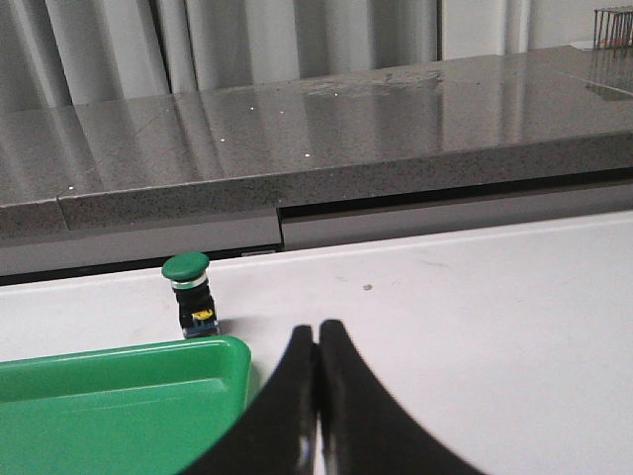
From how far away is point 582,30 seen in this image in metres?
1.045

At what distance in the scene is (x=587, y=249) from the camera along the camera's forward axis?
492mm

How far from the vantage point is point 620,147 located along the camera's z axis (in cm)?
50.7

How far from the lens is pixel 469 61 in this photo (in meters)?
1.021

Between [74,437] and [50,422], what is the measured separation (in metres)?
0.031

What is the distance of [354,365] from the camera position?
0.091 meters

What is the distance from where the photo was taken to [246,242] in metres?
0.565

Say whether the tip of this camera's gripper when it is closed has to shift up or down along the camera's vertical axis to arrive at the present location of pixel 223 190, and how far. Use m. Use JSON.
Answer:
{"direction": "up", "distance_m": 0.070}

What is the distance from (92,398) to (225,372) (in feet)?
0.342

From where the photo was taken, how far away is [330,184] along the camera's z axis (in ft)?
1.697

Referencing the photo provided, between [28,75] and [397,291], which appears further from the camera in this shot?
[28,75]

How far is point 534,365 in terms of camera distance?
358 millimetres

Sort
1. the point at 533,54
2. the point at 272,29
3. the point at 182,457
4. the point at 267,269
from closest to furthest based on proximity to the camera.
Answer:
the point at 182,457 < the point at 267,269 < the point at 533,54 < the point at 272,29

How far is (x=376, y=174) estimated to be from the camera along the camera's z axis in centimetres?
51.3

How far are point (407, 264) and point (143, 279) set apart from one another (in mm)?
288

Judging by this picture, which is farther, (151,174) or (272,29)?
(272,29)

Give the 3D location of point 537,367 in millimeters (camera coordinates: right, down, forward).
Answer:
(162, 102, 356)

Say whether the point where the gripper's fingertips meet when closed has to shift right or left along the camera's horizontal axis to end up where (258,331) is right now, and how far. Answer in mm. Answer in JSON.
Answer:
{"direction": "left", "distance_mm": 52}

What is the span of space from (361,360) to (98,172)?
570mm

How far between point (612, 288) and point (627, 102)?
29.3 centimetres

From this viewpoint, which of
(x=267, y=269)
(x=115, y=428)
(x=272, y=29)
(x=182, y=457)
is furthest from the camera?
(x=272, y=29)

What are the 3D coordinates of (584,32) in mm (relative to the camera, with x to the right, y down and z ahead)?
(576, -413, 1046)

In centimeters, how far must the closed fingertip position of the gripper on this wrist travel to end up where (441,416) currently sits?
24.6

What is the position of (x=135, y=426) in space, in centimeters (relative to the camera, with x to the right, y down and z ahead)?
(-12.6, 14.2, 35.0)

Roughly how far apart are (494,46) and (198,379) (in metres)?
0.976

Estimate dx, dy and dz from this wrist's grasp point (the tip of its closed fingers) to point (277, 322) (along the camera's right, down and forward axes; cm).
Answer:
(-3.6, 5.5, 32.6)

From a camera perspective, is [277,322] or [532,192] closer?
[277,322]
